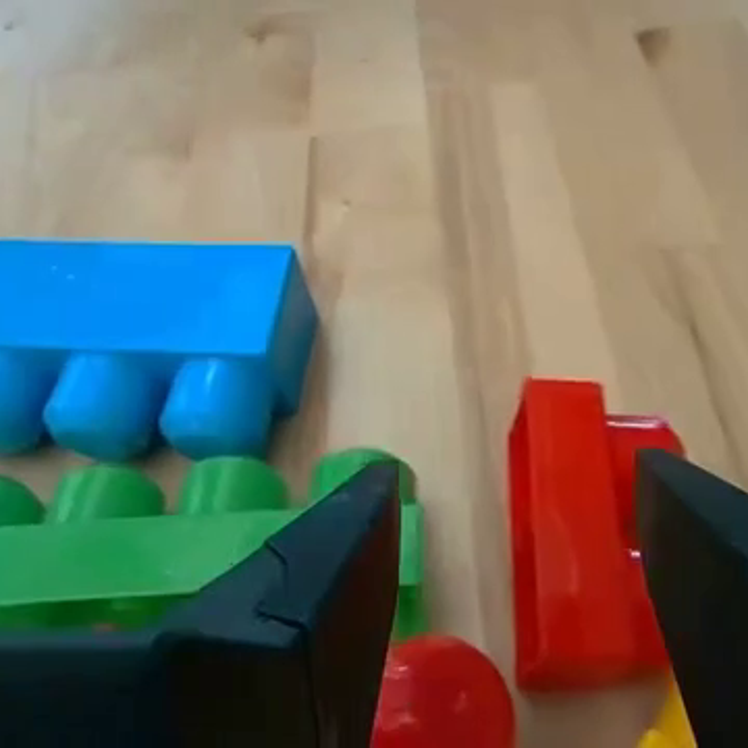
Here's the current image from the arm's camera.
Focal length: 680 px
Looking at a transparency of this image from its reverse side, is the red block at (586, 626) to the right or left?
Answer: left
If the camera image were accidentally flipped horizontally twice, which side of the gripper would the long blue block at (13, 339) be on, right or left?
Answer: left
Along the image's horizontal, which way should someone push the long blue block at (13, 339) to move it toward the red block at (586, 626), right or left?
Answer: right
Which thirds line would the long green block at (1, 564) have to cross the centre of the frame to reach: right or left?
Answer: right
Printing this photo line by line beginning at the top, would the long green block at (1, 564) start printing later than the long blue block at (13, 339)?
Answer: yes
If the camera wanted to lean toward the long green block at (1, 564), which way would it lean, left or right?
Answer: left
